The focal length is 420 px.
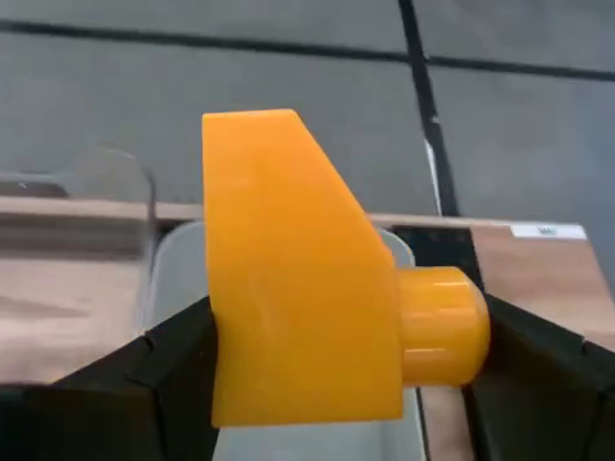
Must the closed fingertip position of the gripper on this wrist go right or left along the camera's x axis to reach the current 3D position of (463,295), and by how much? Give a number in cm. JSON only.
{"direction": "right", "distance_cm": 2.1}

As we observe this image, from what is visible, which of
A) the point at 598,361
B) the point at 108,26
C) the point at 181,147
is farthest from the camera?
the point at 108,26

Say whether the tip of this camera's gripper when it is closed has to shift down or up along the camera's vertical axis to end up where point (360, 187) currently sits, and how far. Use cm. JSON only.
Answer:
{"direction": "up", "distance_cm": 16.5}

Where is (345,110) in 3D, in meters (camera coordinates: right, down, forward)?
(0.146, -0.461, 1.607)

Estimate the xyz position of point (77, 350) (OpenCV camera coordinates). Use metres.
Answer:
(-0.144, 0.075, 0.262)

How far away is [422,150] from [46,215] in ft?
4.652

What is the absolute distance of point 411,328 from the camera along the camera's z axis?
0.083 meters

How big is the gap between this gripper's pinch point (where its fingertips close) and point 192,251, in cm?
14.2

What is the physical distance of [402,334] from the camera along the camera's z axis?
0.082 metres

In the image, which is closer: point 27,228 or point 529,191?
point 27,228

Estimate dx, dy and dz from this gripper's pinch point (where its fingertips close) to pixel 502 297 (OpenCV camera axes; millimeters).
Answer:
(136, 32, 204)

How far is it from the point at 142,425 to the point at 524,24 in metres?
2.491

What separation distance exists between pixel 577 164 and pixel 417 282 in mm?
1832

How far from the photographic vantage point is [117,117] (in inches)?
58.26

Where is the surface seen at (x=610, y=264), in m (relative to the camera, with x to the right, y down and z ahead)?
(1.011, 0.113, 1.372)

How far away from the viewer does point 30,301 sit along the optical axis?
0.274 meters

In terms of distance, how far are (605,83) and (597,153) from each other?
0.470m

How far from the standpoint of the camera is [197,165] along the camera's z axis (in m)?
1.405

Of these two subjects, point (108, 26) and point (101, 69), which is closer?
point (101, 69)

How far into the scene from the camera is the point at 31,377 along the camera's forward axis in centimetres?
25.1

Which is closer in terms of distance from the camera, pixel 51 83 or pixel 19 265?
pixel 19 265

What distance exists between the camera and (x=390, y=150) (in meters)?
1.525

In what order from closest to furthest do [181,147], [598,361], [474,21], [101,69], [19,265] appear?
[598,361]
[19,265]
[181,147]
[101,69]
[474,21]

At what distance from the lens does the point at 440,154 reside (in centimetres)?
154.2

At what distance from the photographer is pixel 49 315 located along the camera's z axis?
0.887 feet

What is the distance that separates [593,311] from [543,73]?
1.922 meters

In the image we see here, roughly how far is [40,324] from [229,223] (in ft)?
0.807
